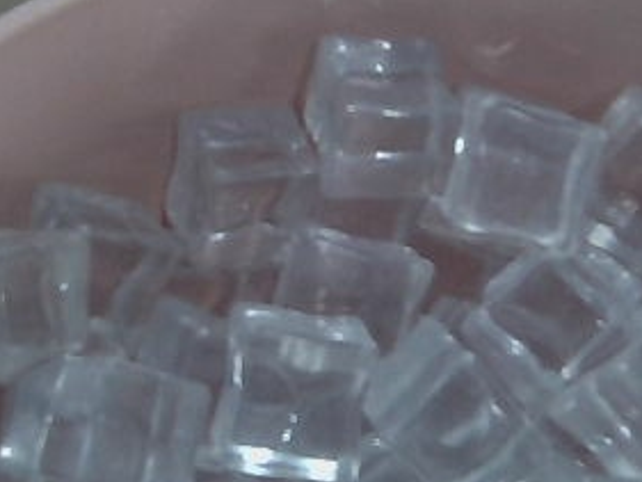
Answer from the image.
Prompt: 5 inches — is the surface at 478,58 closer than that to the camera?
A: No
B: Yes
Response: A

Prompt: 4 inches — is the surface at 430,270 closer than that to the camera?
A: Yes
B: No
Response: B

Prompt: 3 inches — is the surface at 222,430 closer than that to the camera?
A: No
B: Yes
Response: A

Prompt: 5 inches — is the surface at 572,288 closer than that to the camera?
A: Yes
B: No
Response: B

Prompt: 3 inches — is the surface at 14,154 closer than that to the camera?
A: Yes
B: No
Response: B

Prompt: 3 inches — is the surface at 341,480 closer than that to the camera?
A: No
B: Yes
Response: A

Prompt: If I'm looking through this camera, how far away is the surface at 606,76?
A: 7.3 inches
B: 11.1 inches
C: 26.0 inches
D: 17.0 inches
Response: A

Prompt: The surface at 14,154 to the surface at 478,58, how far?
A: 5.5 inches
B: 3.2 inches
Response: B

